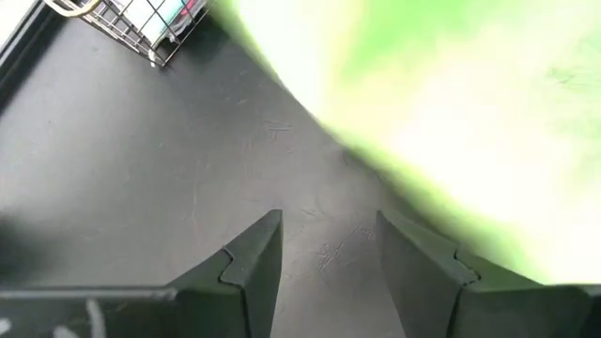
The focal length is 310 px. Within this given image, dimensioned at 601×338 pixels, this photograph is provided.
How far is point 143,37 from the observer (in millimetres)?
334

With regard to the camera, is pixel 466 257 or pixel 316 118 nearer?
pixel 466 257

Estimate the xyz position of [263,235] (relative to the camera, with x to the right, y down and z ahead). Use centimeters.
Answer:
(-1.1, 1.7, 8.2)

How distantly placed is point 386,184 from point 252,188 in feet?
0.423

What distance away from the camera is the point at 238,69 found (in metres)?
0.331

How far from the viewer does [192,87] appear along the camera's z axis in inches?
13.24

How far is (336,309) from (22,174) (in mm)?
388

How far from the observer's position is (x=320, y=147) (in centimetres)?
29.7

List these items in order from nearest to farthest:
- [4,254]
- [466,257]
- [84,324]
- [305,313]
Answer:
1. [84,324]
2. [466,257]
3. [305,313]
4. [4,254]

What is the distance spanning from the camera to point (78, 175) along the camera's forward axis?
0.339m

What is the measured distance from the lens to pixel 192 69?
1.121 feet

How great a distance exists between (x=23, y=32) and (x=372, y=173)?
47.2 centimetres

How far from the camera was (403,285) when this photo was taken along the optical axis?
0.291 ft

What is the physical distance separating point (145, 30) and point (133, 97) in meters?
0.075

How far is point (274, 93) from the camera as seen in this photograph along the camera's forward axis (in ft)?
1.041

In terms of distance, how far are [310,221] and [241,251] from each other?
0.706 ft

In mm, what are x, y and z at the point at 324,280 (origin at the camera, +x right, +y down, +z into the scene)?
(19, 97, 273)

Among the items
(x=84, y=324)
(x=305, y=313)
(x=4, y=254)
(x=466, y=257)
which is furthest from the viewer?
(x=4, y=254)

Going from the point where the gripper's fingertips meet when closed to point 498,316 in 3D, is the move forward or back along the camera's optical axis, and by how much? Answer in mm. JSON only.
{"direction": "back", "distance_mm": 60}

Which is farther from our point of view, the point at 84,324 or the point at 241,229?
the point at 241,229

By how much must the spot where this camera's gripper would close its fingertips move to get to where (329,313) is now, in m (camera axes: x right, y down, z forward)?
(0.013, 0.105, 0.158)

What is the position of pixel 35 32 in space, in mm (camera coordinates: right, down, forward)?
(-351, -183, 394)

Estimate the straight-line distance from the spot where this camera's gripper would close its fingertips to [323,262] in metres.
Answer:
0.178

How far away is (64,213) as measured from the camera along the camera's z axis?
33.2cm

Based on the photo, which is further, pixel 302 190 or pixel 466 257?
pixel 302 190

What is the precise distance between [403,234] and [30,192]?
1.409 feet

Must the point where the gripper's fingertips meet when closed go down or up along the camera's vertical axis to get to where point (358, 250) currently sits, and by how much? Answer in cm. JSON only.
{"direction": "down", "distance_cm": 5.1}
